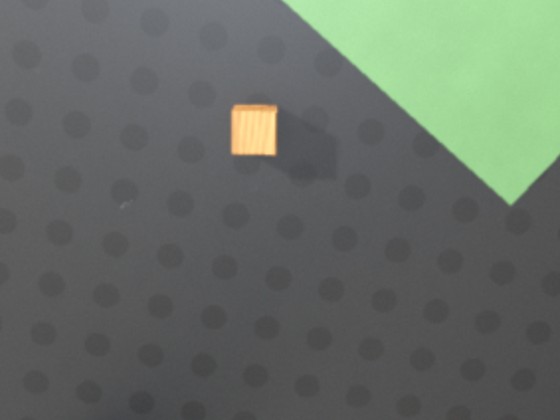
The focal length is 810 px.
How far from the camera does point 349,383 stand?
17.89 inches

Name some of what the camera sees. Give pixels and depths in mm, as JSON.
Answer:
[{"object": "block", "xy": [254, 129], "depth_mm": 395}]

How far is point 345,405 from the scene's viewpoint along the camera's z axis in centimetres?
45.8

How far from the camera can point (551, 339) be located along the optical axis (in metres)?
0.445

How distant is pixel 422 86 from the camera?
1.340 ft

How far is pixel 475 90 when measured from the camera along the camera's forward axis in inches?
16.08

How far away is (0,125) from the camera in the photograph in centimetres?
41.8
